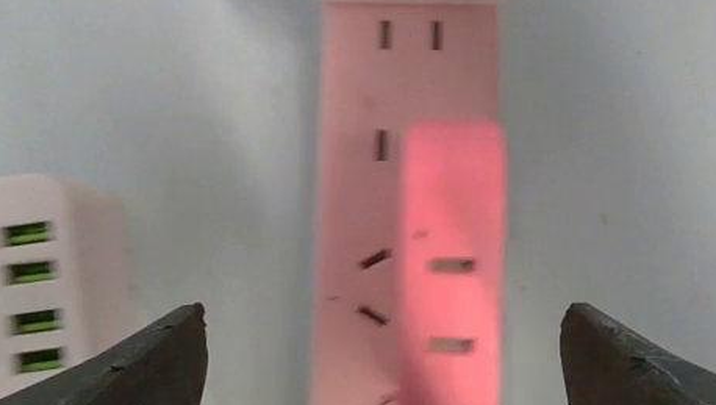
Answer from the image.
Question: What depth would a depth sensor at the camera report for the point at <522, 315>?
Answer: 0.188 m

Question: Given 0.43 m, is the point at <557, 218> nearer the camera than that?
Answer: yep

Question: Checking: how far is the point at <355, 202> from my camera right now?
Answer: 0.167 m

Question: Depth of the point at <701, 43> from the viewer?
Answer: 0.192 m

Question: I'd like the distance from the camera to the point at <527, 163>.
Answer: 0.192 m

Question: Find the distance between the point at <511, 260> and the camera.
Answer: 0.190 m

